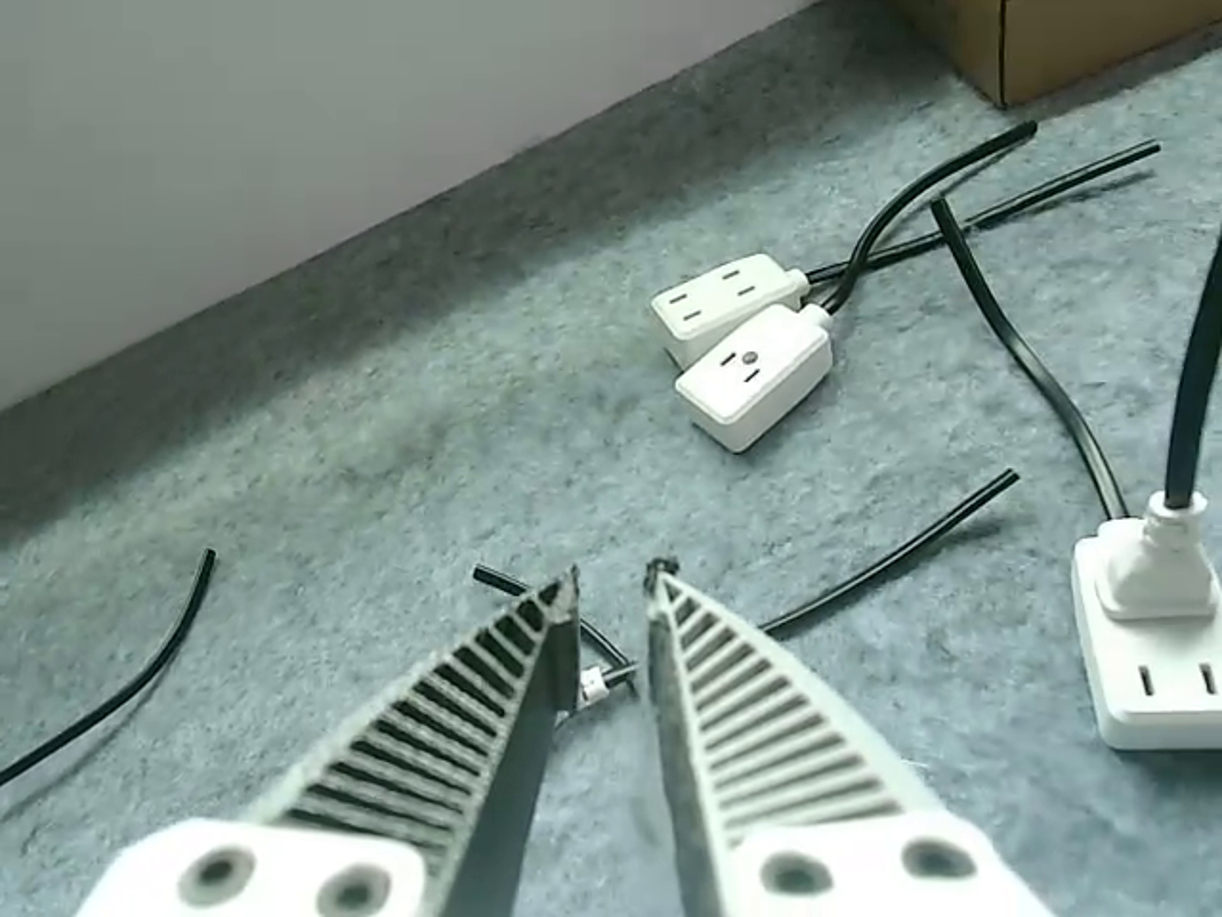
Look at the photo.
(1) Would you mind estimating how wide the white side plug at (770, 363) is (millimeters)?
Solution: 33 millimetres
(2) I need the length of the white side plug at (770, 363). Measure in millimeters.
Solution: 57 millimetres
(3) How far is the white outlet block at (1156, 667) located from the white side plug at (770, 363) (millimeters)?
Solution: 138 millimetres
